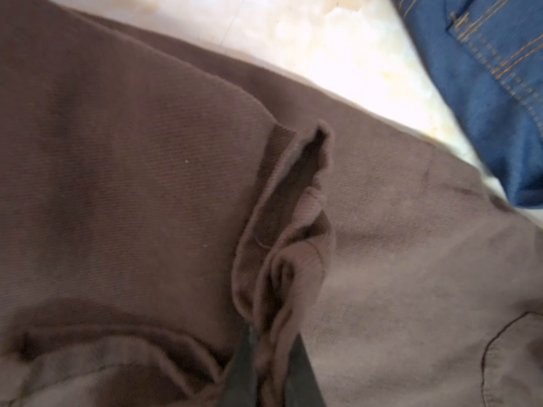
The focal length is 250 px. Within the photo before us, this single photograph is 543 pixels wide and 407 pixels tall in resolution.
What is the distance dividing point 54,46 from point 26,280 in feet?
0.283

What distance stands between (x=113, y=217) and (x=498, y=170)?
0.848 feet

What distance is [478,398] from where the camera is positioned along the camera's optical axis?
20.2 cm

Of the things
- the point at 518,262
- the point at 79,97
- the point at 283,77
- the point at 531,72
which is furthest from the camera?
the point at 518,262

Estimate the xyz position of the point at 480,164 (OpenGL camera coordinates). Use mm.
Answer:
(182, 32, -217)

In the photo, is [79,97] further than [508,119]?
No

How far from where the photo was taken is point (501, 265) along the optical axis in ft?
0.598

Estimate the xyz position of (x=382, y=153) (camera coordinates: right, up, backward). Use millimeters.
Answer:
(71, 30, -159)

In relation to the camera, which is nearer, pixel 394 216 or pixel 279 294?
pixel 279 294

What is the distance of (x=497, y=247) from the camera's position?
0.586 ft

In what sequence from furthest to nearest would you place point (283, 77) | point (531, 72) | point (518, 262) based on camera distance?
point (518, 262), point (531, 72), point (283, 77)

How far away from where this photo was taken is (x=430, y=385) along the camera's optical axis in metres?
0.182

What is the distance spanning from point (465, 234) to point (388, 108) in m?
0.097

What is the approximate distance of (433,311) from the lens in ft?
0.583

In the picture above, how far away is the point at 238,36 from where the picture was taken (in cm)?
14.6

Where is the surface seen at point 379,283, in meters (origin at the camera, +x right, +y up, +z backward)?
(0.067, -0.046, -0.155)

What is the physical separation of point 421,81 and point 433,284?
143 millimetres

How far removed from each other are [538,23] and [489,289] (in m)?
0.169

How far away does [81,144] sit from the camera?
0.096 m

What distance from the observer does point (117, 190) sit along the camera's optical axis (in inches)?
4.03

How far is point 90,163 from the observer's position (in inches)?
3.84

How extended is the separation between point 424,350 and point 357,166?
133 mm

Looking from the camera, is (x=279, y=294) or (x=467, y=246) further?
(x=467, y=246)
